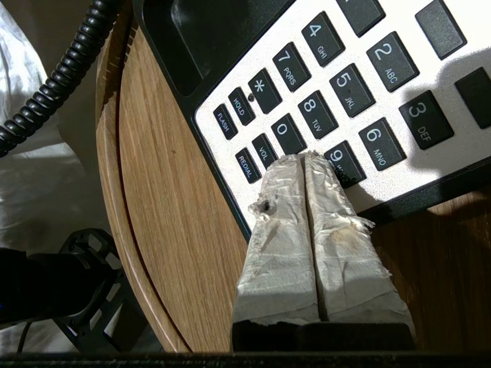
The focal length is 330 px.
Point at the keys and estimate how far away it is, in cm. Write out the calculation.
Position in the image: (344, 92)
Opposite edges: (340, 71), (363, 110)
Apparent size = sqrt((363 - 340)^2 + (110 - 71)^2) = 45 px
Real size ≈ 1.5 cm
Distance from the camera = focal length * real size / apparent size = 330 * 1.5 / 45 = 11.0 cm
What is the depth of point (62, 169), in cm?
45.7
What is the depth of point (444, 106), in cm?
9.1
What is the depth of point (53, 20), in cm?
35.4
